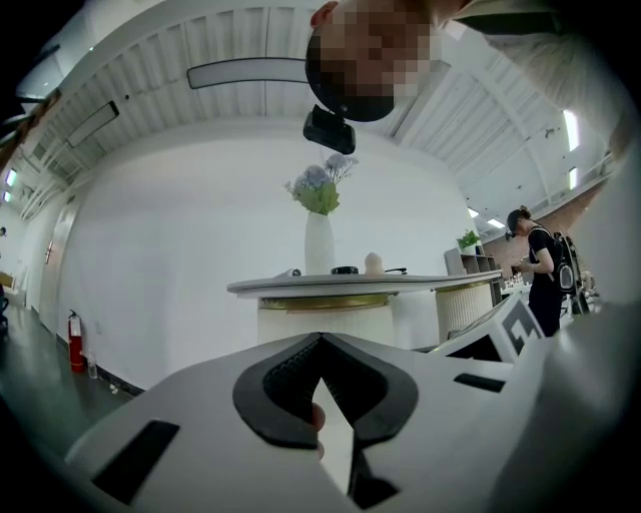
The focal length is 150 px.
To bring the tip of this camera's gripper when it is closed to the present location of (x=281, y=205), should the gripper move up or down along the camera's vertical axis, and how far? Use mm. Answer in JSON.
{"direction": "up", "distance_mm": 381}

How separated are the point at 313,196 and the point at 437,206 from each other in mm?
1537

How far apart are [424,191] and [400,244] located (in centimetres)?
80.1

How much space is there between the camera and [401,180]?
1245mm

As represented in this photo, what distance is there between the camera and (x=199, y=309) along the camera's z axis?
2.112 feet

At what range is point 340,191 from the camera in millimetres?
1036

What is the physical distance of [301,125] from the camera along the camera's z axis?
124.8 centimetres

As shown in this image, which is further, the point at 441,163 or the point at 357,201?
the point at 441,163

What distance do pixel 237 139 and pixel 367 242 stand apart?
4.612 ft

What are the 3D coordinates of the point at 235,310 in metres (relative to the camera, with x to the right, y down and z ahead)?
(-0.431, 0.266, 0.686)

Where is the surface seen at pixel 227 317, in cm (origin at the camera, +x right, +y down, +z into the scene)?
(-47.1, 30.1, 66.7)

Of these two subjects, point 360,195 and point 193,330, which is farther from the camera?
point 360,195

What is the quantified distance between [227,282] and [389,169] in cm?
159.4

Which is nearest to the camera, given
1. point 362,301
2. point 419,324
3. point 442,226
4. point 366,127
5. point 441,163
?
point 362,301

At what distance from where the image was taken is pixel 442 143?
147.9 cm

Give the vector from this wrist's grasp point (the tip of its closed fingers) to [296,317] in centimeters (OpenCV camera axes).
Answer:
(-5.5, 6.3, 17.2)

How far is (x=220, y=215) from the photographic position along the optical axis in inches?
31.97

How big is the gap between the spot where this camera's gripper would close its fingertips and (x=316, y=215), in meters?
0.306

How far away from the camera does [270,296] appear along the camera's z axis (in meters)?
0.243

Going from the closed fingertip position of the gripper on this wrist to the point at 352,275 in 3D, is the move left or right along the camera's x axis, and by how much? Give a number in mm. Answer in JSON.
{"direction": "right", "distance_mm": 39}

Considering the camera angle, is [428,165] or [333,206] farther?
[428,165]

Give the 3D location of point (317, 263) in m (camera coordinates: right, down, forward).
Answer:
(-0.007, 0.012, 0.345)

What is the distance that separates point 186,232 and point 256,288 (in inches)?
35.12

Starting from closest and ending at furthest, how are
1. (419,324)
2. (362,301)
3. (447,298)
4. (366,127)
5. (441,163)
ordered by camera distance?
(362,301)
(447,298)
(419,324)
(366,127)
(441,163)

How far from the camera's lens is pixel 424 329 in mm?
857

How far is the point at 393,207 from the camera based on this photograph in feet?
3.608

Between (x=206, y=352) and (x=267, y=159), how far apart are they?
132.2cm
